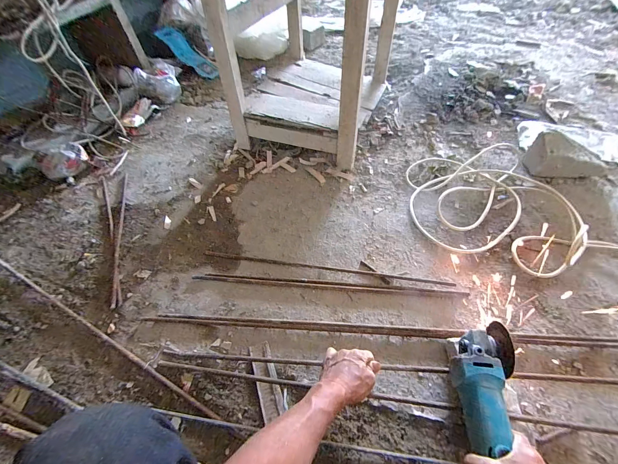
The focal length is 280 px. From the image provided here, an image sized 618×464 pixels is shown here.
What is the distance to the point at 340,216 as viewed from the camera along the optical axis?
828 mm

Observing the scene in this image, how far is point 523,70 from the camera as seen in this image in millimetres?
1345

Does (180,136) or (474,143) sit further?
(180,136)

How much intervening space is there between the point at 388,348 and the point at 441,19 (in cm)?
228.3

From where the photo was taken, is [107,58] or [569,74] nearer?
[107,58]

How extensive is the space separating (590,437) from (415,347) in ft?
1.01

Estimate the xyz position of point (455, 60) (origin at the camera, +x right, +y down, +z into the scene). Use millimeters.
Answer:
(759, -884, 1428)

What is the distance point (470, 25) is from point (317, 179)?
1774 mm

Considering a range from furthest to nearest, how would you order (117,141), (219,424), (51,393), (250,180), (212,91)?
(212,91) → (117,141) → (250,180) → (51,393) → (219,424)

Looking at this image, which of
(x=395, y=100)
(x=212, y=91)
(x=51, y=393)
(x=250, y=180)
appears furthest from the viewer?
(x=212, y=91)

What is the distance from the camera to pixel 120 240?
81.2cm

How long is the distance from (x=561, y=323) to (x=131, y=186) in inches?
50.53

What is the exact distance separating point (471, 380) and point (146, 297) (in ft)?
2.37

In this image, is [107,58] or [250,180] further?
[107,58]

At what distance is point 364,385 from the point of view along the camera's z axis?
456mm

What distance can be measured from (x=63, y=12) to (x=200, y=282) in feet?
3.60

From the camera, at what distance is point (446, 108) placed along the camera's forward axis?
3.797 feet

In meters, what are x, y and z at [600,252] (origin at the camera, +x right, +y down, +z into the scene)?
(0.752, 0.053, 0.713)

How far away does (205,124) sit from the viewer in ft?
3.94

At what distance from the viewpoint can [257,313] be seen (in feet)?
2.15

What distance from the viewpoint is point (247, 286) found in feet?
2.30

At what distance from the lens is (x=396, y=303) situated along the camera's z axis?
0.65 m

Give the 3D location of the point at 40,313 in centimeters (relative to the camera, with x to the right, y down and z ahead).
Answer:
(-67.4, 20.5, 69.3)
